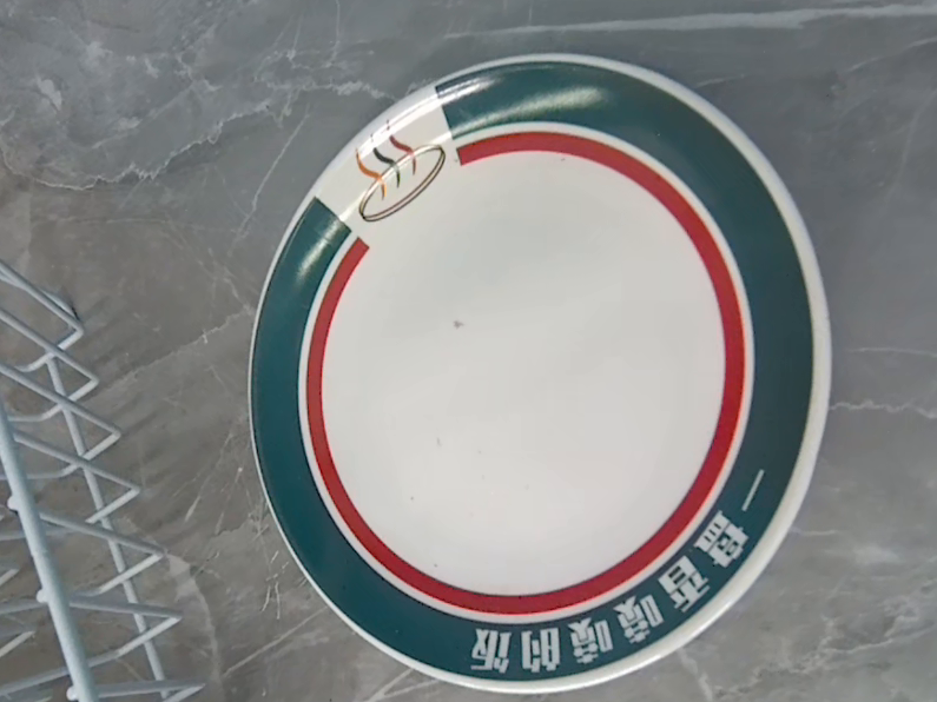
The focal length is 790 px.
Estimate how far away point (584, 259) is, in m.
0.249
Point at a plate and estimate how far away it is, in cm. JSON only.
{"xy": [540, 331], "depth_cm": 25.6}
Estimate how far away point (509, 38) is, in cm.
29.0
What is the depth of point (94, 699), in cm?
20.3
